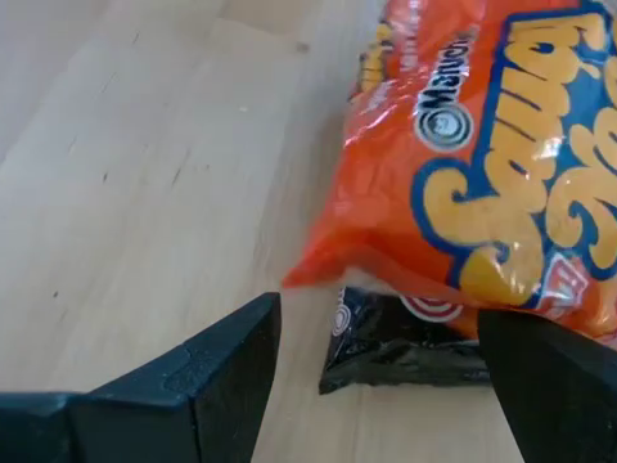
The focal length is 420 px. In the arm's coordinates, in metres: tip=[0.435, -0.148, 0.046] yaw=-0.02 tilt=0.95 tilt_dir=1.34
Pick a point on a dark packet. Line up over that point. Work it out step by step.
Dark packet: pixel (396, 346)
Going straight down, the gripper lands at: (377, 308)
Error right in the image ≈ 0.013 m
Error up in the image ≈ -0.004 m
Image right, in the arm's axes = (cos(yaw), sin(yaw)) = (cos(-0.02), sin(-0.02)) = (1.000, -0.020)
Image up, in the arm's axes = (-sin(yaw), cos(yaw)) = (0.020, 1.000)
Move = error right × image right + error up × image up = 0.013 × (1.000, -0.020) + (-0.004) × (0.020, 1.000) = (0.013, -0.004) m
Target = tip + move = (0.435, -0.148) + (0.013, -0.004) = (0.448, -0.152) m
Distance to move = √(0.013² + (-0.004)²) = 0.014 m
Lined up to begin with (within 0.02 m)? 0.014 < 0.02, so yes
